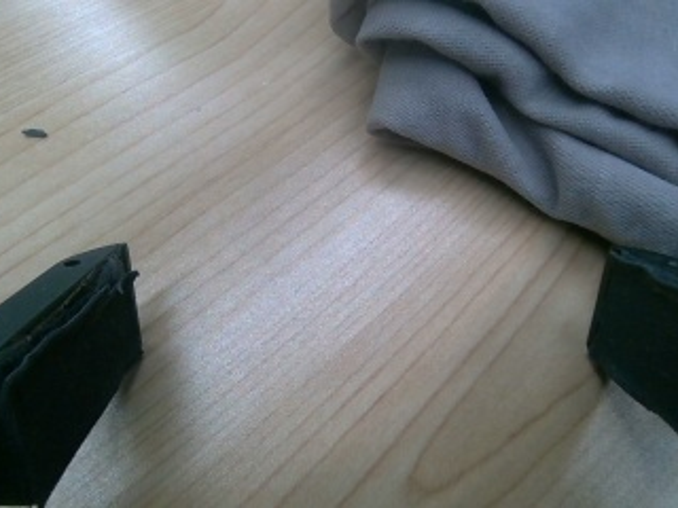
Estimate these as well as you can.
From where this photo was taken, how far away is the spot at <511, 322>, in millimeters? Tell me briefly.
The depth of the spot at <511, 322> is 102 millimeters.
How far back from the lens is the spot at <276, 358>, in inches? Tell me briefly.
In this image, the depth of the spot at <276, 358> is roughly 3.8 inches.
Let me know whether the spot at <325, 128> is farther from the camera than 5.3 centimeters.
Yes
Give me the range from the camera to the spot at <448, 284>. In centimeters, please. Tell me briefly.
The spot at <448, 284> has a depth from the camera of 10.4 centimeters.
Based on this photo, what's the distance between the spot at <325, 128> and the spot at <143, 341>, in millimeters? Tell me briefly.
The estimated distance from the spot at <143, 341> to the spot at <325, 128> is 69 millimeters.
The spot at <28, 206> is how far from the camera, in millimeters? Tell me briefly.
Seen from the camera, the spot at <28, 206> lies at a depth of 108 millimeters.
